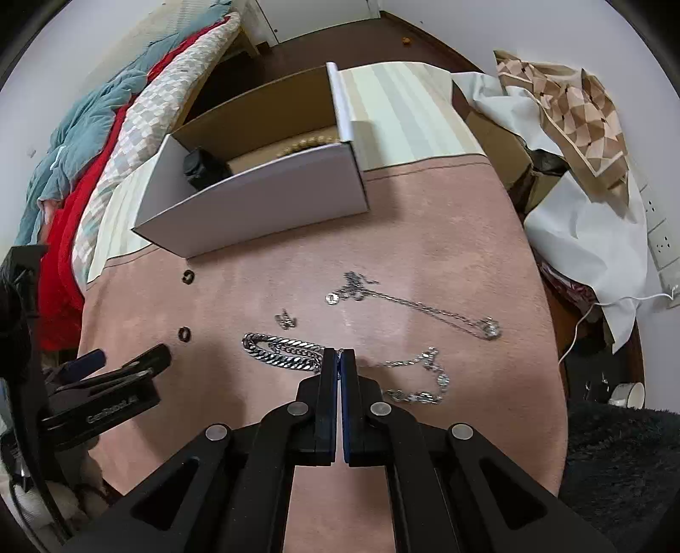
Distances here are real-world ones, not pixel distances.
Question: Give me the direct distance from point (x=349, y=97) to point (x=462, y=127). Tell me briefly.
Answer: Estimated: 13 cm.

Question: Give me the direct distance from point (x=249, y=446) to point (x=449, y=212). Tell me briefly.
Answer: Estimated: 18 cm.

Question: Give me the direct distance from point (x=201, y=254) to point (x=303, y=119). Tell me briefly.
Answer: Estimated: 16 cm.

